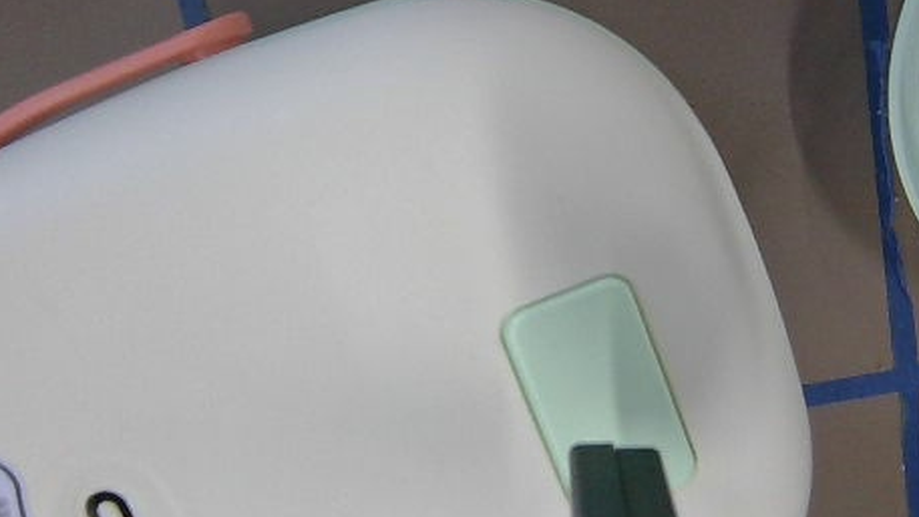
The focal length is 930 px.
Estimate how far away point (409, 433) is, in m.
0.176
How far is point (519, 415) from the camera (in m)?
0.175
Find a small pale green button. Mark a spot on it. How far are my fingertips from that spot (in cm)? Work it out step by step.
Where the fingertips would meet: at (616, 510), depth ≈ 16.0 cm
Small pale green button: at (578, 347), depth ≈ 17.1 cm
Forward = object depth - fingertip depth = 17.1 - 16.0 = 1.1 cm
Right of the fingertips ≈ -0.6 cm
Down from the fingertips ≈ -2.6 cm
Straight-line distance = sqrt(forward^2 + right^2 + down^2) = sqrt(1.1^2 + (-0.6)^2 + (-2.6)^2) = 2.9 cm
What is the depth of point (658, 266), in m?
0.173
